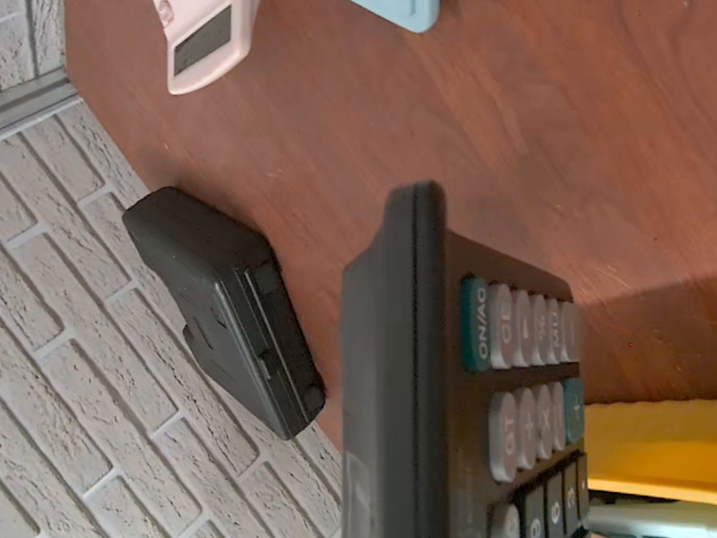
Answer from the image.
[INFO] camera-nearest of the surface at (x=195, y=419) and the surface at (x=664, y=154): the surface at (x=664, y=154)
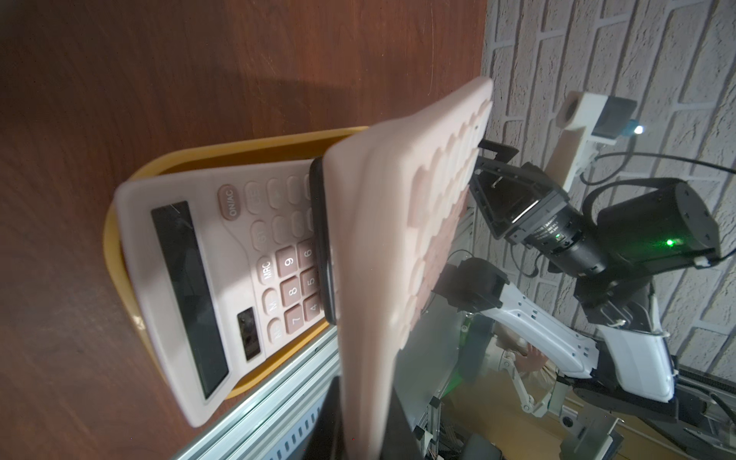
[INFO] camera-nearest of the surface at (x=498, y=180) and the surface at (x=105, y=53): the surface at (x=105, y=53)
